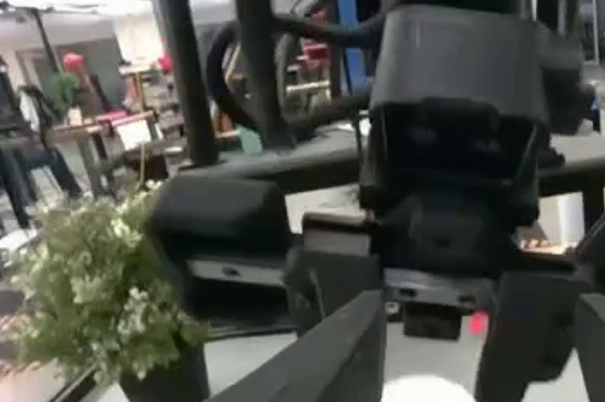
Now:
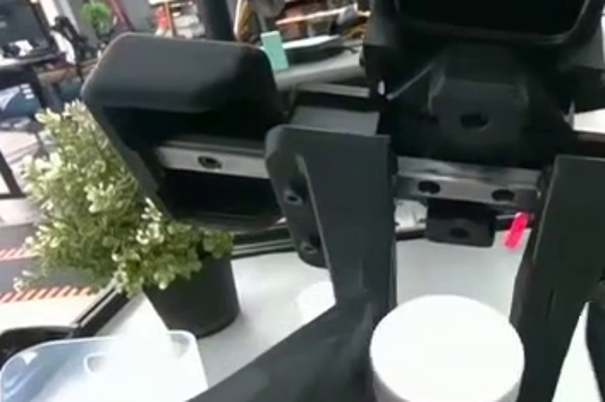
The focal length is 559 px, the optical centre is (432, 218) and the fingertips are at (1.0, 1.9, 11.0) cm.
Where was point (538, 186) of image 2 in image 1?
[493, 291]
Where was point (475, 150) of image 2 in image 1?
[443, 264]
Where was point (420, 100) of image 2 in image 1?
[402, 227]
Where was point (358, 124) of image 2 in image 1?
[354, 244]
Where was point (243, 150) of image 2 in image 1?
[257, 262]
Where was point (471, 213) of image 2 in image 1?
[442, 313]
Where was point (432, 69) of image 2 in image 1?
[412, 205]
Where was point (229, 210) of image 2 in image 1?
[241, 310]
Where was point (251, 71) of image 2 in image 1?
[272, 205]
